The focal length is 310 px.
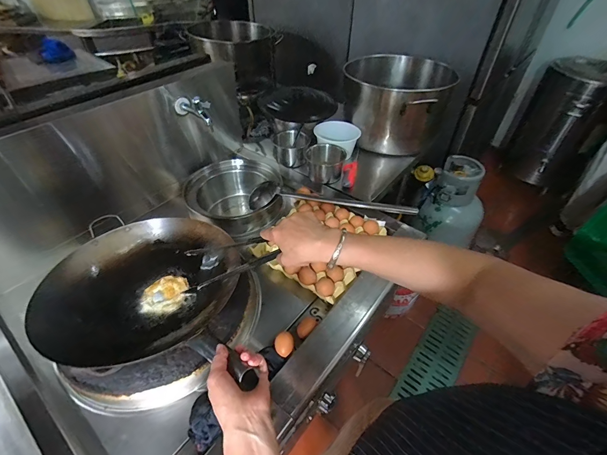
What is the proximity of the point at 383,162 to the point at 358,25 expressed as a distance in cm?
83.5

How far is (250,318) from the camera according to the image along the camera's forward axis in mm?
705

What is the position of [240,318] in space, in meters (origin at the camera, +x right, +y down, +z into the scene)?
(-0.136, 0.198, 0.679)

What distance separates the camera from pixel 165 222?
76.2 cm

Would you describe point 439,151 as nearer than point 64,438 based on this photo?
No

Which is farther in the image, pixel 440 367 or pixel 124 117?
pixel 440 367

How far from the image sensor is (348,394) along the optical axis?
1.24 m

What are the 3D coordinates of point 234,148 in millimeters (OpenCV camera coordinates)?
(-275, -312, 1239)

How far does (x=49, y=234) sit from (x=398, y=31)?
1.60m

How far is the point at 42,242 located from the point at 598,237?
2.04m

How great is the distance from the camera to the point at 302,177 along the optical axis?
1.08 m

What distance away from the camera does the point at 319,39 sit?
159.5 centimetres

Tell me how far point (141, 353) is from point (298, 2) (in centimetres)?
169.5

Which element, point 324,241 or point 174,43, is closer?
point 324,241

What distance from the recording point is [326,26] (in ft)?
5.14

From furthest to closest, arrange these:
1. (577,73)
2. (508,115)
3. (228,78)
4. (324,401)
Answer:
(508,115), (577,73), (228,78), (324,401)

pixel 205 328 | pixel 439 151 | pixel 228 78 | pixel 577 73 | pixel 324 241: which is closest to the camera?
pixel 324 241

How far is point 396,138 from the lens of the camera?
116.0cm

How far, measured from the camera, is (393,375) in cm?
138.1

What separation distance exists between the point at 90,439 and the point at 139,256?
1.219ft

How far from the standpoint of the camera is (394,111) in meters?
1.08

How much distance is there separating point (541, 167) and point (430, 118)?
133.3 centimetres

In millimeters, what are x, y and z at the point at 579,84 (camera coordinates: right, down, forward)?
(1377, -712, 1551)
